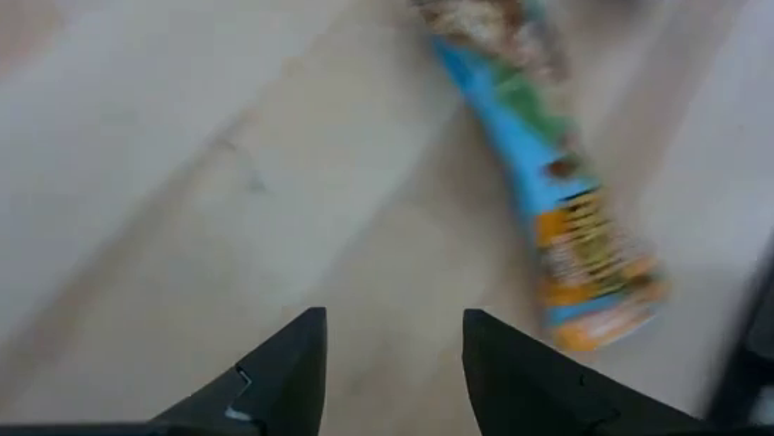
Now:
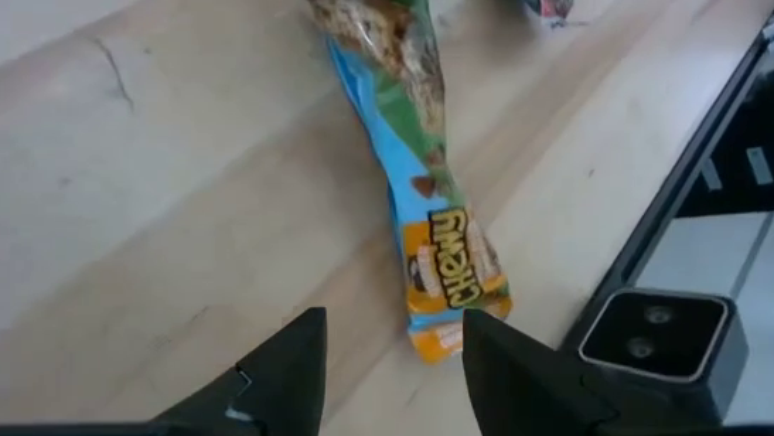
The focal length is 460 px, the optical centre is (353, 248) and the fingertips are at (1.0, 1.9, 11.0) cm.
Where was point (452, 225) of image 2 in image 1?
[586, 210]
